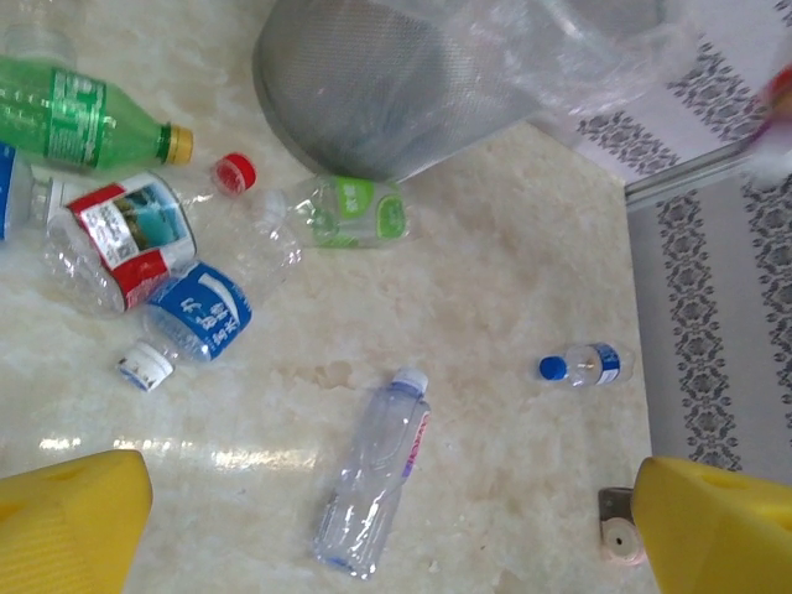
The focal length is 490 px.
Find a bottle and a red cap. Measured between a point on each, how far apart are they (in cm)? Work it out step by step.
Bottle: pixel (364, 501), depth ≈ 41.0 cm
Red cap: pixel (235, 172), depth ≈ 39.8 cm
Difference in the image plane ≈ 29.4 cm
Depth difference = 41.0 − 39.8 = 1.2 cm
Straight-line distance = √(difference in the image plane² + depth difference²) = √(29.4² + 1.2²) = 29.4 cm
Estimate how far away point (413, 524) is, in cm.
47.4
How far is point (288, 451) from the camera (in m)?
0.415
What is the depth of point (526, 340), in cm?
63.7
